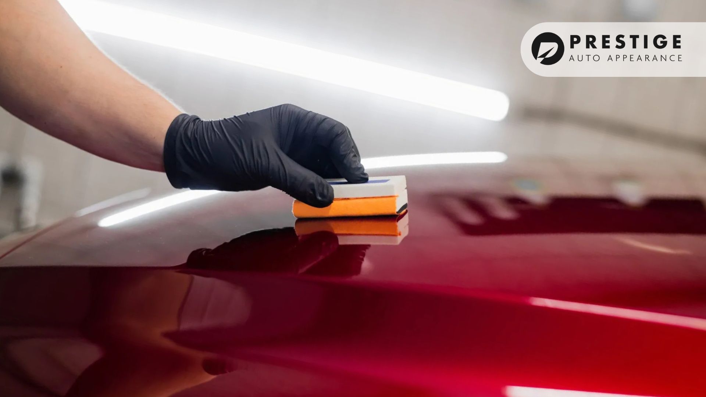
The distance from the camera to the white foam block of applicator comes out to 46.0 centimeters.
